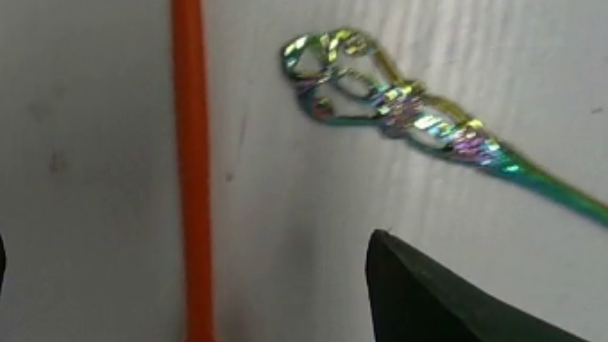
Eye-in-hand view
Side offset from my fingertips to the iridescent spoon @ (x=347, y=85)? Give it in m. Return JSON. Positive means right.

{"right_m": 0.042}

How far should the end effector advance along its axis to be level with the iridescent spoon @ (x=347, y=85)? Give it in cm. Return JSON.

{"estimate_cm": 5.4}

